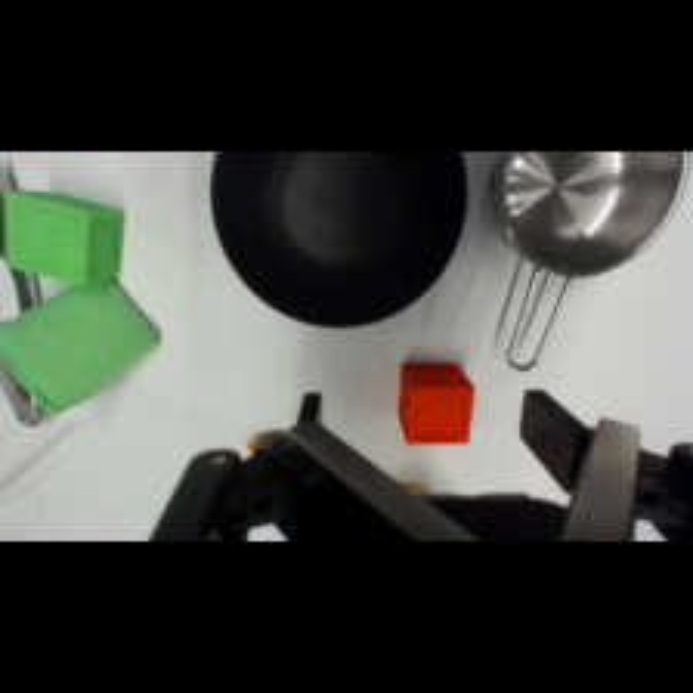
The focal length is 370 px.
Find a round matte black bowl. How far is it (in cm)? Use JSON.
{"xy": [338, 233], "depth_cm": 31.9}
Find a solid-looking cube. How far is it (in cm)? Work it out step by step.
Location: (437, 400)
Edges: (436, 363), (436, 443)
Span in the image = 443 - 363 = 80 px
Real span ~ 7.4 cm
Distance = focal length * real span / span in the image = 370 * 7.4 / 80 = 34.2 cm
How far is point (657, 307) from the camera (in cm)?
34.7
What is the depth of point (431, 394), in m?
0.317
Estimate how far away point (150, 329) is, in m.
0.339
